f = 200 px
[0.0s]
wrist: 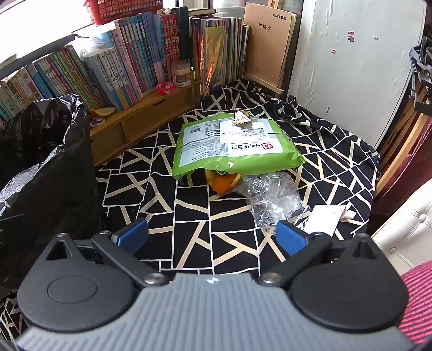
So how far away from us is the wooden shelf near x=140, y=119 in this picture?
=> About 47.3 cm
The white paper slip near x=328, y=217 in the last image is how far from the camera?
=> About 33.1 cm
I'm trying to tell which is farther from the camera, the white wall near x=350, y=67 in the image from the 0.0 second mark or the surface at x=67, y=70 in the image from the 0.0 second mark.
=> The white wall near x=350, y=67 in the image from the 0.0 second mark
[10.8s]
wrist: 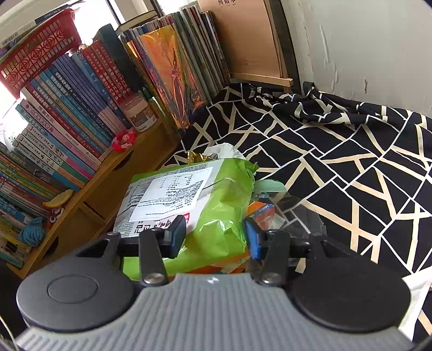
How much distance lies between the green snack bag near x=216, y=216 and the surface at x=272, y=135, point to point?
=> About 26.2 cm
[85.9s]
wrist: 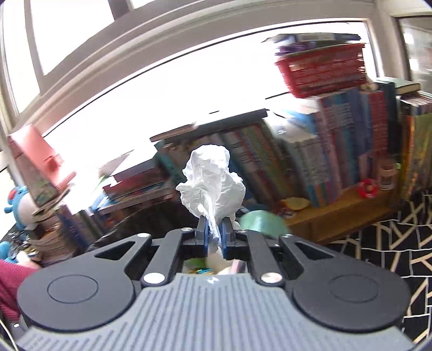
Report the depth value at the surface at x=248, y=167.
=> About 41.0 cm
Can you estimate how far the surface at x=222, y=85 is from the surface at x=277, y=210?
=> About 36.5 cm
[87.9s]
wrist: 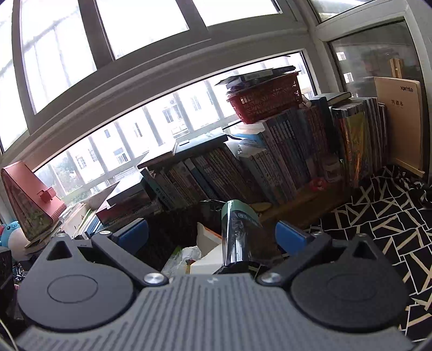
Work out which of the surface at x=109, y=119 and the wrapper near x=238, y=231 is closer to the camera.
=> The wrapper near x=238, y=231
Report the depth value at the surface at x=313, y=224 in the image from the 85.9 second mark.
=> About 38.3 cm
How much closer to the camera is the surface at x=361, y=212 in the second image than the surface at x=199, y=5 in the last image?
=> 30.2 cm
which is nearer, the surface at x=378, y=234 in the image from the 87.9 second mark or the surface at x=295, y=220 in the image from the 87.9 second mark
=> The surface at x=378, y=234 in the image from the 87.9 second mark
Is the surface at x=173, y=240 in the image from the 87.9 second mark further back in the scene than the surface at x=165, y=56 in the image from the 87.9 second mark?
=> No
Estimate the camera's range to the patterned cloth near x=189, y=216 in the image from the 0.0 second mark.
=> About 34.8 cm
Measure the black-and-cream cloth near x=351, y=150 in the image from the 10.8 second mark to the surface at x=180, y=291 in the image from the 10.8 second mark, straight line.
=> About 31.5 cm
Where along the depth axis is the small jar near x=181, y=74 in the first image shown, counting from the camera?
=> About 48.5 cm
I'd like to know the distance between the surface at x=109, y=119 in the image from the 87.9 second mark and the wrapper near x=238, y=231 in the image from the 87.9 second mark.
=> About 50.4 cm
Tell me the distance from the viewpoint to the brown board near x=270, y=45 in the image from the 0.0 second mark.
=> About 49.8 cm
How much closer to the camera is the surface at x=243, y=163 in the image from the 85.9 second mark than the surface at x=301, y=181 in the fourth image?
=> 12.4 cm
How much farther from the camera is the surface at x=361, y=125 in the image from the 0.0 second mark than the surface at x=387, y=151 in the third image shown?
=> 12.2 cm
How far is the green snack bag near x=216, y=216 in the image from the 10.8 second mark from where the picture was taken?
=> About 12.4 cm
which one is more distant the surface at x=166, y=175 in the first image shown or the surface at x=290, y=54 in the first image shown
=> The surface at x=290, y=54 in the first image shown
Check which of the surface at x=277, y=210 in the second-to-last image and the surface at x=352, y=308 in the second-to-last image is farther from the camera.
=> The surface at x=277, y=210 in the second-to-last image
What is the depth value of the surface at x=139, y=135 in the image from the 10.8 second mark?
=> About 36.6 cm
